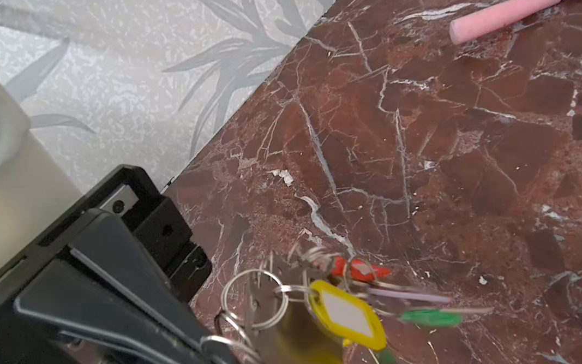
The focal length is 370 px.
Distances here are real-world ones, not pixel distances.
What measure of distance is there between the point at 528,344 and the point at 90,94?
673 millimetres

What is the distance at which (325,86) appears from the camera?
0.55m

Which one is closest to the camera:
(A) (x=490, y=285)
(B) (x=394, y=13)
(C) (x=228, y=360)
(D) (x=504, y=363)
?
(C) (x=228, y=360)

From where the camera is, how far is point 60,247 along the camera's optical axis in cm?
13.4

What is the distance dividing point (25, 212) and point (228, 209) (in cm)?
39.1

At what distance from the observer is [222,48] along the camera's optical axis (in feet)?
2.27

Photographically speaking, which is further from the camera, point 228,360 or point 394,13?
point 394,13

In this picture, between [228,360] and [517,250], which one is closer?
[228,360]

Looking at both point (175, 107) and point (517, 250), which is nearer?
point (517, 250)

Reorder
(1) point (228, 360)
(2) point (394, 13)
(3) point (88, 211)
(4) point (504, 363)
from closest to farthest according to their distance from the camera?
(1) point (228, 360) < (3) point (88, 211) < (4) point (504, 363) < (2) point (394, 13)

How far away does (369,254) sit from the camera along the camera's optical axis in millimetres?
364

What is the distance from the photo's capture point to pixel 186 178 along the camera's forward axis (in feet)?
2.09

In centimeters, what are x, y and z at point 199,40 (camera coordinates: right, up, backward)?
(-16.6, 23.7, -66.9)

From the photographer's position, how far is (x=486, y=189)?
335 millimetres

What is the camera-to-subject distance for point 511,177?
32.8cm

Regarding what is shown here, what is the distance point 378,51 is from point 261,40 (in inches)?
10.94

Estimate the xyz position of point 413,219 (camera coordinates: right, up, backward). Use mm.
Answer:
(116, -35, -358)

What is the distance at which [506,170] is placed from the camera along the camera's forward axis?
1.096 ft

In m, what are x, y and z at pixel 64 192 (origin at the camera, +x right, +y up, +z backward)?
(-0.096, -0.004, -0.152)

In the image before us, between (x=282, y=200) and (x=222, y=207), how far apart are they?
0.362 ft

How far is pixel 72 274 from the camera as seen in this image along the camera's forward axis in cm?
12.8

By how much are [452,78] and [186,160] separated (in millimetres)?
517

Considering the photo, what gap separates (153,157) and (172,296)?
2.112 feet
